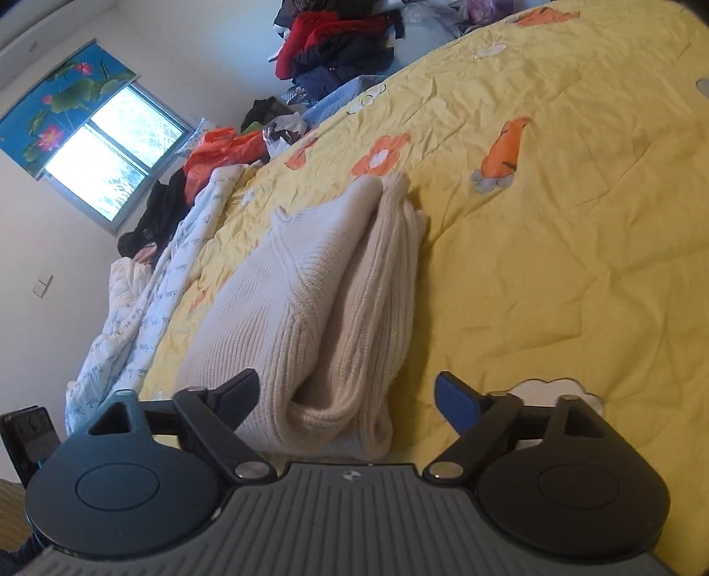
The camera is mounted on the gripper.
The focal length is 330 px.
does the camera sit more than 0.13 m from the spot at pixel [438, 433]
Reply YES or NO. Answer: YES.
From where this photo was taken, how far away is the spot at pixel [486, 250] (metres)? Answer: Estimated at 0.209 m.
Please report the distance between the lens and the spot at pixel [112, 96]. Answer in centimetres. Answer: Approximately 174.0 cm.
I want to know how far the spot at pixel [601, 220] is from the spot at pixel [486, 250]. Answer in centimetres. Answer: 8.3 cm
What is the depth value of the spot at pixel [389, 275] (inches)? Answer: Roughly 8.2 in from the viewpoint.
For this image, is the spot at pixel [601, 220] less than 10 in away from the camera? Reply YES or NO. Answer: YES.
